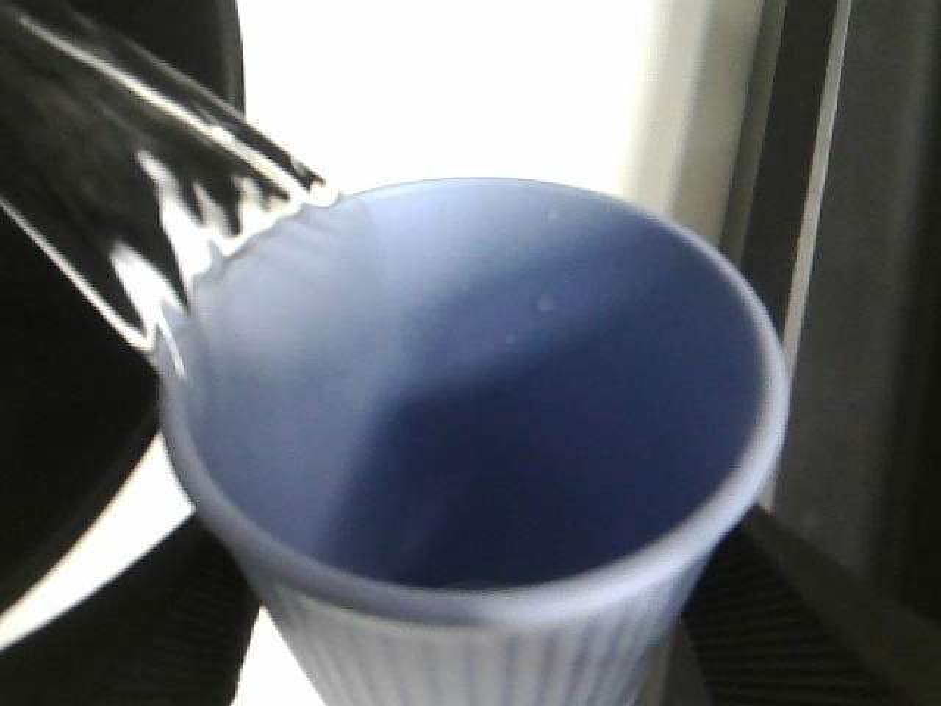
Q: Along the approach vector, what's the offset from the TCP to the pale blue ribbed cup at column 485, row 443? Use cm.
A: 3.0 centimeters
